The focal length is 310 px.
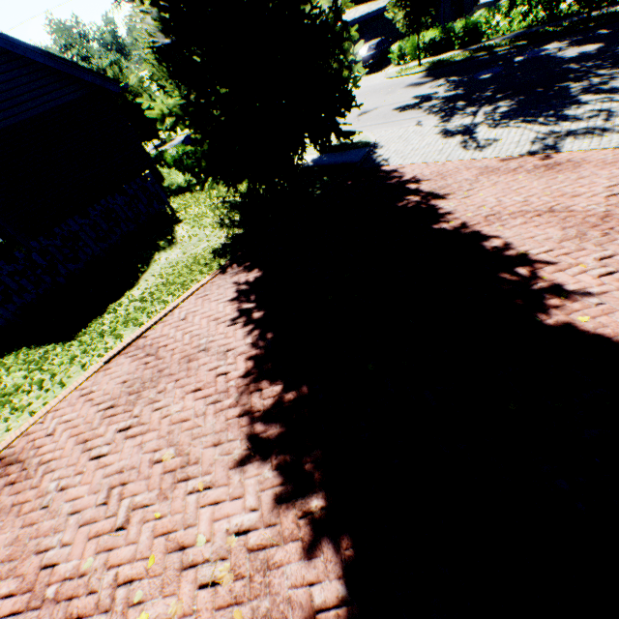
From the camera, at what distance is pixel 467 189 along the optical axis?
24.7ft

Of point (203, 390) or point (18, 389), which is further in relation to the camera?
point (18, 389)

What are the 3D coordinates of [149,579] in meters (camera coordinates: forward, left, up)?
(2.90, 1.50, -2.54)

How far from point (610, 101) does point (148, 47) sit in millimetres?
19208

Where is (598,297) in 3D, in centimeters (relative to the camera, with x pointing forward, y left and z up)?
(395, -368, 15)

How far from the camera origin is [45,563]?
3322 millimetres

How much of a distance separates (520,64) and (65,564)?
2072cm

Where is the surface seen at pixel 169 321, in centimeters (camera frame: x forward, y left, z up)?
(638, 288, -25)

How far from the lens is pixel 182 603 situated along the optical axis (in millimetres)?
2688

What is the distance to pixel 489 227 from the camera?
5906 millimetres

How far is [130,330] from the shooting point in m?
6.67

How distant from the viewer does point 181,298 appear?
6898 mm

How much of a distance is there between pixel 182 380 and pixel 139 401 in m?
0.70

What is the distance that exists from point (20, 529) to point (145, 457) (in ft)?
5.20

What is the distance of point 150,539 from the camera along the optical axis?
317 cm

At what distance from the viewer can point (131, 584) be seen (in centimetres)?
292

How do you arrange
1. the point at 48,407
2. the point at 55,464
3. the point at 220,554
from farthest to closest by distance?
the point at 48,407, the point at 55,464, the point at 220,554

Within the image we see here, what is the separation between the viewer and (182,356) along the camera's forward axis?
211 inches

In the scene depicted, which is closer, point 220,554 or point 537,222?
point 220,554

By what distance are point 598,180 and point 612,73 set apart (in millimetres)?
7221

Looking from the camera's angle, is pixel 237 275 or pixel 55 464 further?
pixel 237 275

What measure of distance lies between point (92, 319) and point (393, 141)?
1170cm

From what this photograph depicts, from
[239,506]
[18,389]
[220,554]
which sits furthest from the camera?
[18,389]
